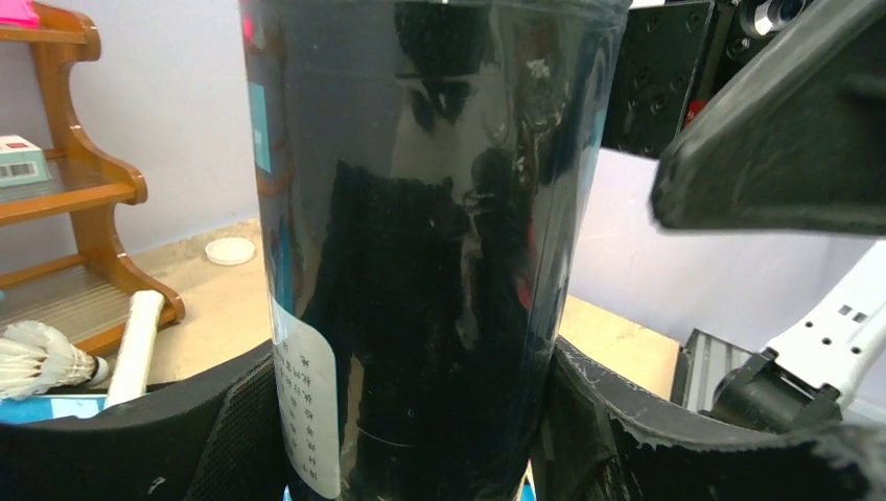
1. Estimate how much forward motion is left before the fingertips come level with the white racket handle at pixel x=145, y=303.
19.5 centimeters
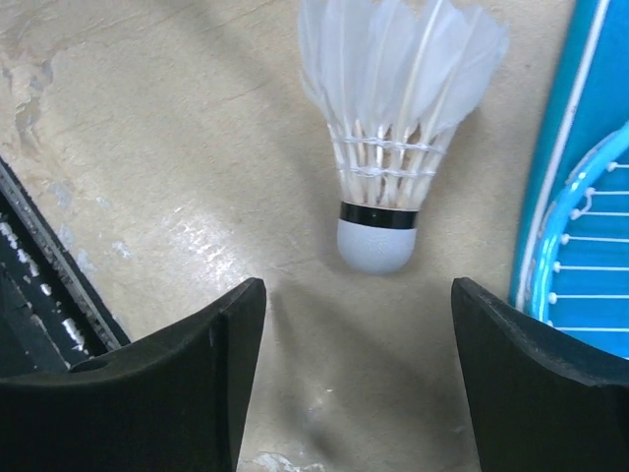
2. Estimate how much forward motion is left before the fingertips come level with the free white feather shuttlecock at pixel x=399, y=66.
2.5 centimeters
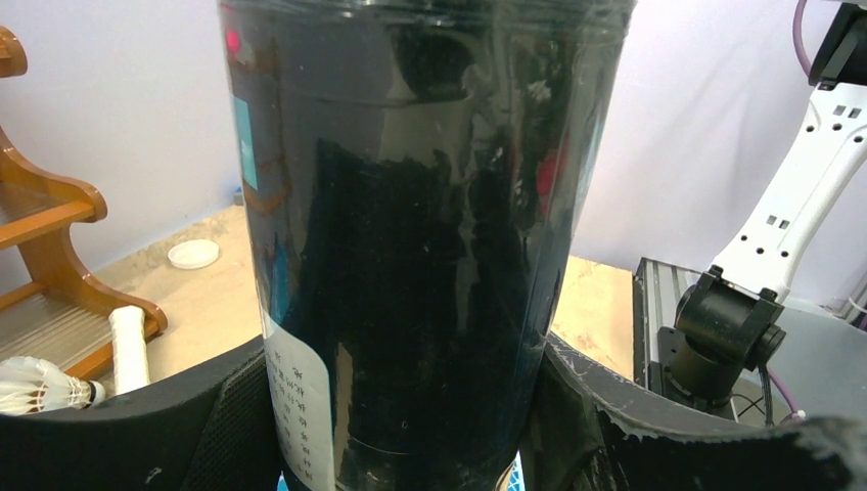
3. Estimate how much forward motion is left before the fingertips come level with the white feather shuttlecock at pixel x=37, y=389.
7.6 centimeters
